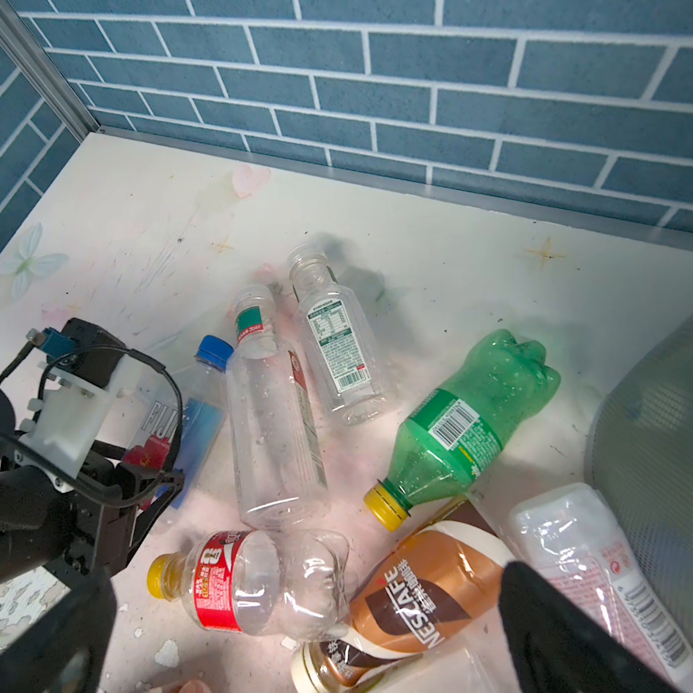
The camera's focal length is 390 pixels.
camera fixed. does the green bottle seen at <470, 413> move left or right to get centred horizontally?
left

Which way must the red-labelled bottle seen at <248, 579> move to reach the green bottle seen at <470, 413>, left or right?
right

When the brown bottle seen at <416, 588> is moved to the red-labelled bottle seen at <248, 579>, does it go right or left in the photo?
left

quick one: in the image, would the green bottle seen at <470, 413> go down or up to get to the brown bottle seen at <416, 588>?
down

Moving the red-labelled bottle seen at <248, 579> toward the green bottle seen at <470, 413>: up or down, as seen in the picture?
up

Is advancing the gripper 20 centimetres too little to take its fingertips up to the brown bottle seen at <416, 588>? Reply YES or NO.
NO

